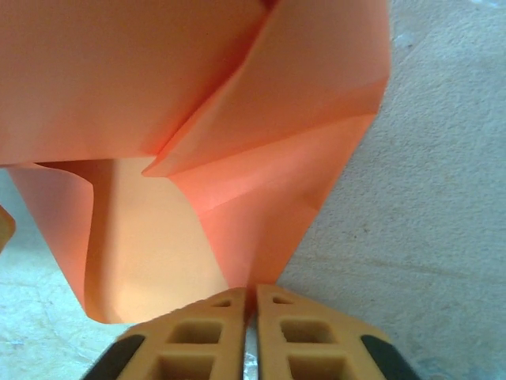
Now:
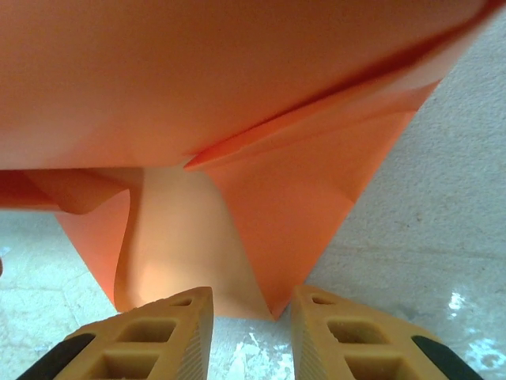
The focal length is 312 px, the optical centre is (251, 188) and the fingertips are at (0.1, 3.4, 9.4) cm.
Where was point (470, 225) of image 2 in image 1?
[417, 238]
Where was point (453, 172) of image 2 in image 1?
[399, 182]
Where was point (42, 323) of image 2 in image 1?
[18, 317]
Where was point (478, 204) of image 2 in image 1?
[425, 217]
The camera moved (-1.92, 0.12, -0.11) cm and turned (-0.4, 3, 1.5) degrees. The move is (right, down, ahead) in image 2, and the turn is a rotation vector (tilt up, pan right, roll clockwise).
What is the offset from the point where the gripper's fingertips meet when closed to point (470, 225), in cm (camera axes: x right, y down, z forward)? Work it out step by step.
Match in image 1: (417, 238)
Lens distortion: small
Without the rotation = (417, 238) rotated by (0.4, -3, -1.5) degrees = (398, 230)
Shift in x = 398 − 470 = -72 px
Pixels from centre = 398 − 251 = 147 px
Depth = (focal length × move right − pixels from centre × move ahead) / shift = (312 × (-1.92) − 147 × (-0.11)) / (-72) = (-599.04 − (-16.17)) / (-72) = -582.87 / (-72) = 8.1 cm
Right of the camera = (x − centre x) × depth / focal length = (470 − 251) × 8.1 / 312 = 5.7 cm
Down from the camera = (y − centre y) × depth / focal length = (225 − 188) × 8.1 / 312 = 1.0 cm
From the fingertips = (right, down, depth) − fingertips = (5.7, 1.0, 8.1) − (0.1, 3.4, 9.4) = (5.6, -2.4, -1.3) cm
Between the fingers? no
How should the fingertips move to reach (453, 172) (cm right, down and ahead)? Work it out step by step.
Match in image 1: (399, 182)
Lens distortion: small
Without the rotation = (399, 182) rotated by (0.4, -3, -1.5) degrees = (379, 176)
Shift in x = 379 − 453 = -74 px
Pixels from centre = 379 − 251 = 128 px
Depth = (focal length × move right − pixels from centre × move ahead) / shift = (312 × (-1.92) − 128 × (-0.11)) / (-74) = (-599.04 − (-14.08)) / (-74) = -584.96 / (-74) = 7.9 cm
Right of the camera = (x − centre x) × depth / focal length = (453 − 251) × 7.9 / 312 = 5.1 cm
Down from the camera = (y − centre y) × depth / focal length = (172 − 188) × 7.9 / 312 = -0.4 cm
From the fingertips = (right, down, depth) − fingertips = (5.1, -0.4, 7.9) − (0.1, 3.4, 9.4) = (5.0, -3.8, -1.5) cm
Between the fingers? no
